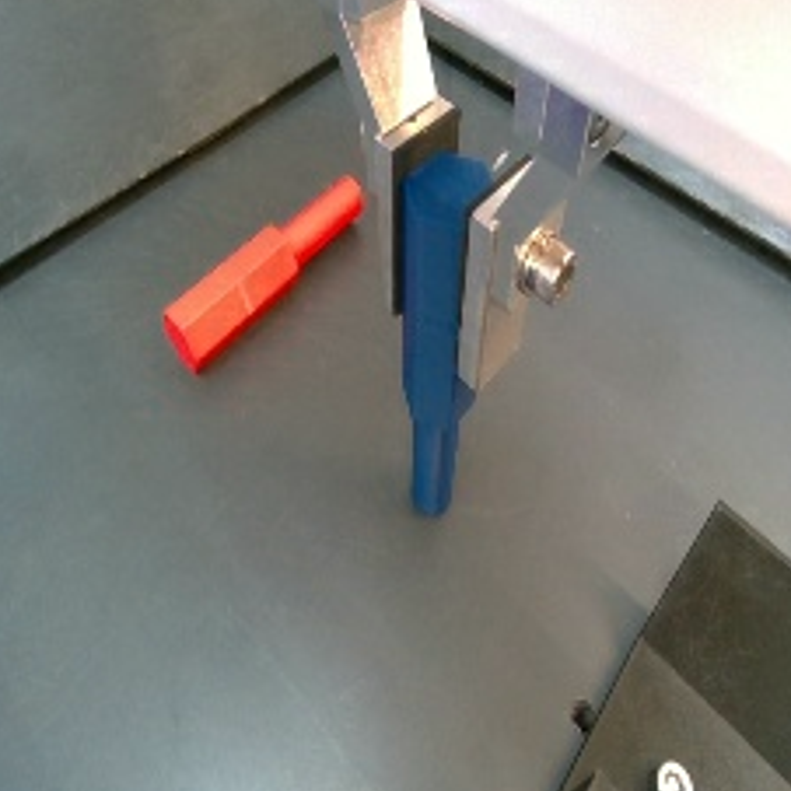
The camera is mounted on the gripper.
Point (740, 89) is 14.5 centimetres above the table.
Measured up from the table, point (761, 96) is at 14.5 centimetres.
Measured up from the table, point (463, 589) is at 0.0 centimetres.
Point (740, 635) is 2.2 centimetres above the table.
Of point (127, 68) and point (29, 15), point (29, 15) is higher.
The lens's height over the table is 17.5 centimetres.
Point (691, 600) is 2.0 centimetres above the table.
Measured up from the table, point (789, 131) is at 14.4 centimetres.
